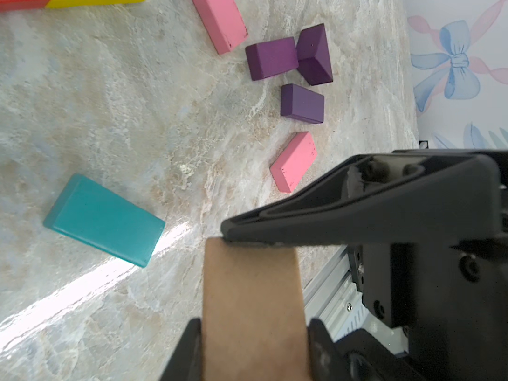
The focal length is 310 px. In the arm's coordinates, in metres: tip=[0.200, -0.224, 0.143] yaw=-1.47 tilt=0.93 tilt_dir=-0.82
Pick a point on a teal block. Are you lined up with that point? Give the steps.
Teal block: pixel (91, 215)
Spot straight below the gripper: (256, 330)
Gap right in the image ≈ -0.007 m
Gap up in the image ≈ 0.022 m
Image right, in the arm's axes = (cos(yaw), sin(yaw)) = (cos(-1.47), sin(-1.47)) = (0.101, -0.995)
Image up, in the arm's axes = (-sin(yaw), cos(yaw)) = (0.995, 0.101)
Move = gap right · image right + gap up · image up = -0.007 · (0.101, -0.995) + 0.022 · (0.995, 0.101) = (0.021, 0.009) m
Goal = tip + move = (0.200, -0.224) + (0.021, 0.009) = (0.221, -0.215) m
Distance to move = √(0.021² + 0.009²) = 0.023 m
Lined up (within 0.02 m)? 0.023 ≥ 0.02, so no
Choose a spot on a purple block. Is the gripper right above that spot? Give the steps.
Purple block: pixel (314, 62)
Spot straight below the gripper: (256, 330)
Gap right in the image ≈ 0.203 m
Gap up in the image ≈ 0.145 m
Image right, in the arm's axes = (cos(yaw), sin(yaw)) = (cos(-1.47), sin(-1.47)) = (0.101, -0.995)
Image up, in the arm's axes = (-sin(yaw), cos(yaw)) = (0.995, 0.101)
Move = gap right · image right + gap up · image up = 0.203 · (0.101, -0.995) + 0.145 · (0.995, 0.101) = (0.165, -0.187) m
Goal = tip + move = (0.200, -0.224) + (0.165, -0.187) = (0.365, -0.411) m
Distance to move = √(0.165² + (-0.187)²) = 0.249 m
Lined up (within 0.02 m)? 0.249 ≥ 0.02, so no
